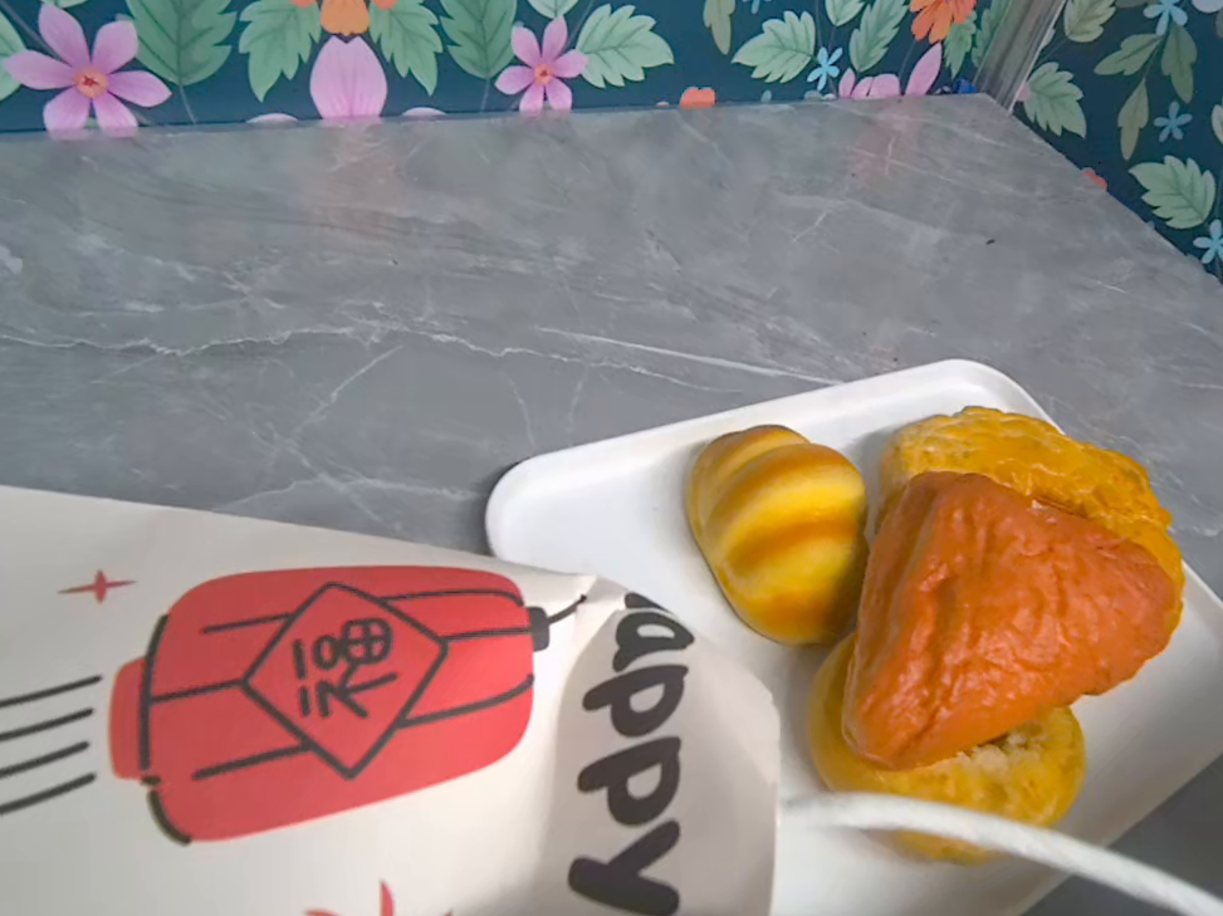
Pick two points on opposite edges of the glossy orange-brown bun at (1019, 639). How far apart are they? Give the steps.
Actual span ≈ 9.7 cm
Opposite edges: (859, 607), (1142, 664)
Apparent span = sqrt((1142 - 859)^2 + (664 - 607)^2) = 289 px
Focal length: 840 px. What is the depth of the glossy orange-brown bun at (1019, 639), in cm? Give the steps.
Distance from the camera = focal length * actual span / apparent span = 840 * 9.7 / 289 = 28.2 cm
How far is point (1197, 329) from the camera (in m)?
0.599
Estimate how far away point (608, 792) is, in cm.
12.6
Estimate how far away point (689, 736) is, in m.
0.125
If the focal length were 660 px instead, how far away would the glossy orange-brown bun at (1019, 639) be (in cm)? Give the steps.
Distance from the camera = focal length * actual span / apparent span = 660 * 9.7 / 289 = 22.2 cm
